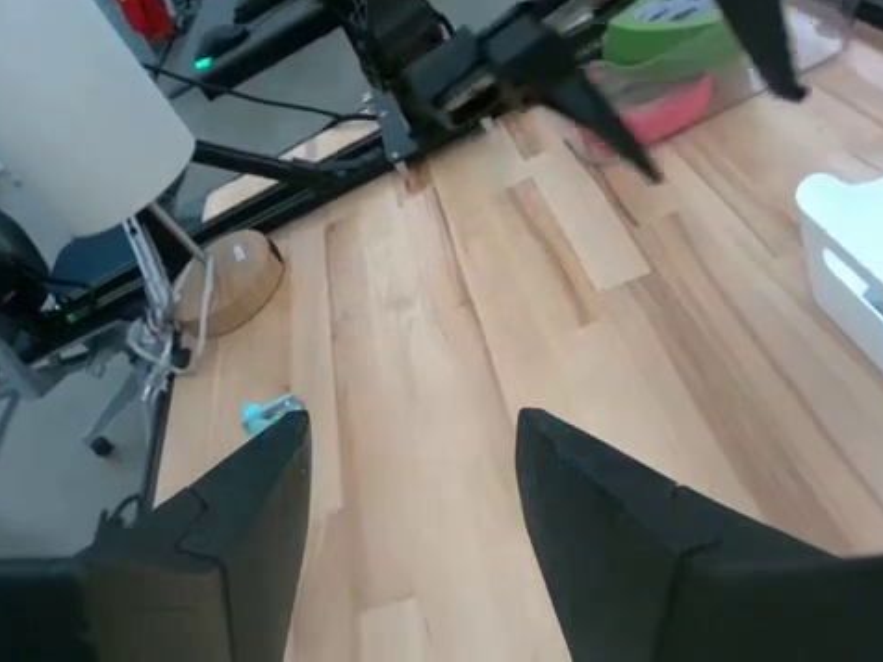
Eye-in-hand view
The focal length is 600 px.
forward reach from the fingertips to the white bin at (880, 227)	270 mm
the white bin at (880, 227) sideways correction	right 307 mm
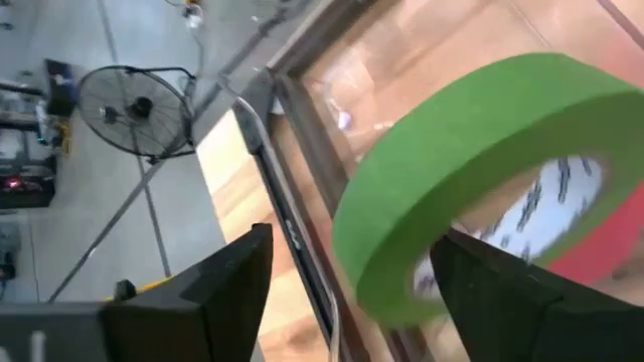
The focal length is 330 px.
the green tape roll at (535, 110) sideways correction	right 38 mm
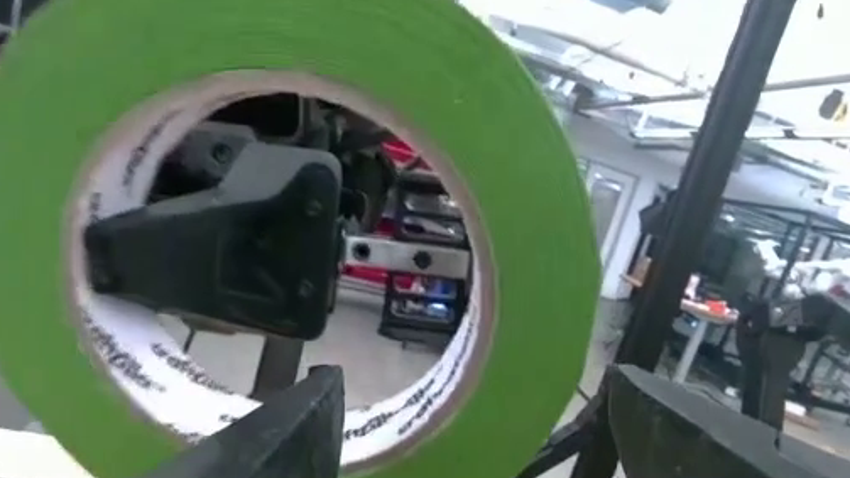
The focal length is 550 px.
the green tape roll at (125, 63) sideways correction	left 61 mm
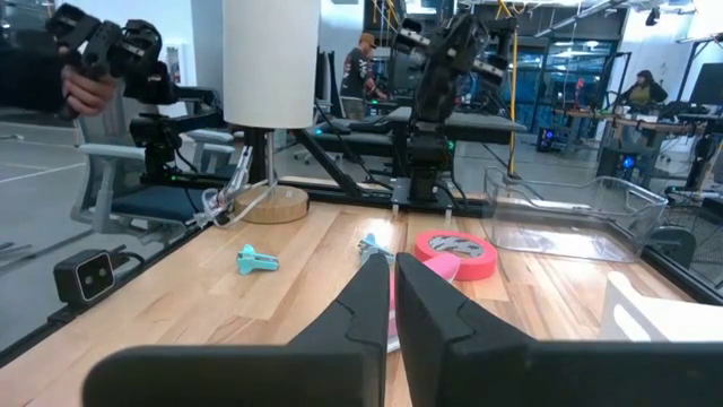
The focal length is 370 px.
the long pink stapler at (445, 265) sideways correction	right 100 mm
